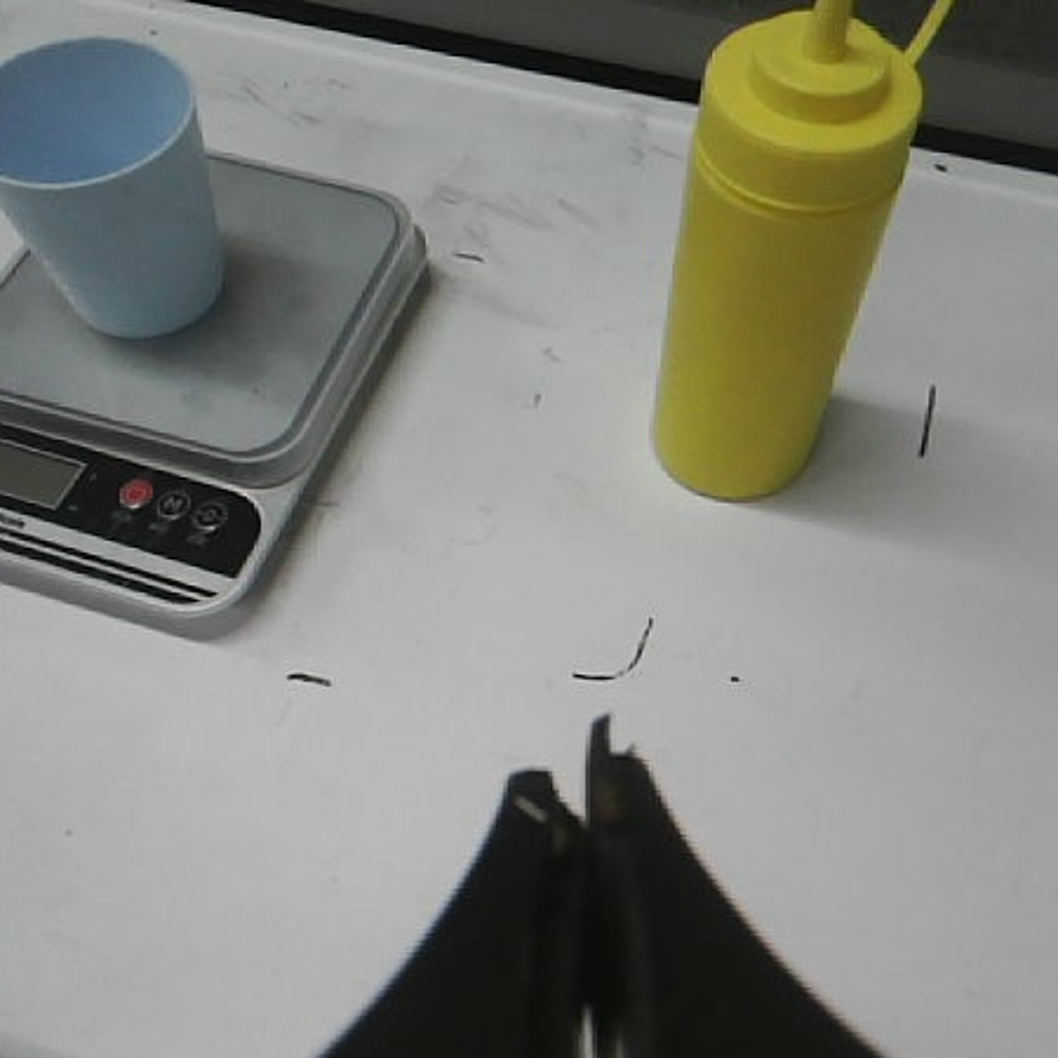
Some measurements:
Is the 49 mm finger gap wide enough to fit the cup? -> no
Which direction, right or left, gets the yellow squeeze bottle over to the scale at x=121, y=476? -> left
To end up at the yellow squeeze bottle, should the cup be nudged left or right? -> right
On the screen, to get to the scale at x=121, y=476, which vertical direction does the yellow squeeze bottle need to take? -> down
